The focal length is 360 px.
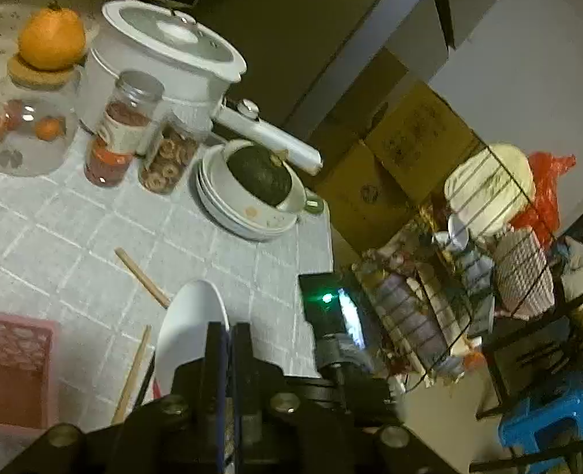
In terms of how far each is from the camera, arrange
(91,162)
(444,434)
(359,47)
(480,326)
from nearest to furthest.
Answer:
(91,162), (480,326), (359,47), (444,434)

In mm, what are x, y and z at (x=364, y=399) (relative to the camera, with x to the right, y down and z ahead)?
(48, 98, 199)

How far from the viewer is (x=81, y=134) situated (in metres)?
0.437

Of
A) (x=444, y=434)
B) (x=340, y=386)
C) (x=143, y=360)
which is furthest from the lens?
(x=444, y=434)

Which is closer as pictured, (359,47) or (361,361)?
(361,361)

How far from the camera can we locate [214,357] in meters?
0.101

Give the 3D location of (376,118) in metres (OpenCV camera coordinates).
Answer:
(0.295, -0.394, 1.129)

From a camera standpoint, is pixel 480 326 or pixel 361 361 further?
pixel 480 326

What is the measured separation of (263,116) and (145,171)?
17.24 inches

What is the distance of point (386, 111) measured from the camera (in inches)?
44.11

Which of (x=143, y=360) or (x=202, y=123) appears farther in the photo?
(x=202, y=123)

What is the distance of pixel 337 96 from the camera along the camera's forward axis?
72.3 centimetres

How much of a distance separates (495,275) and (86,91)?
0.692 metres

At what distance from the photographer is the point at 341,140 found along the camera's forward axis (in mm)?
1045

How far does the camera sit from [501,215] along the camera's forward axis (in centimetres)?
53.7

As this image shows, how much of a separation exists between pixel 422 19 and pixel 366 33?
178mm

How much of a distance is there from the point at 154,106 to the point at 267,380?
360 mm

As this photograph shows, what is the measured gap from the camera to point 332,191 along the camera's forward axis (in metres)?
1.280

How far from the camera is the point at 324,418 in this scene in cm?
7.5

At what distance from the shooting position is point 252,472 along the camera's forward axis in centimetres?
6.6

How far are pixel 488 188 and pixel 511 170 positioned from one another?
0.089 m

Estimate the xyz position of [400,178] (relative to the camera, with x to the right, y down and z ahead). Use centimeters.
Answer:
(36.1, -18.9, 111.5)

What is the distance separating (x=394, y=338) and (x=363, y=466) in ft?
1.993
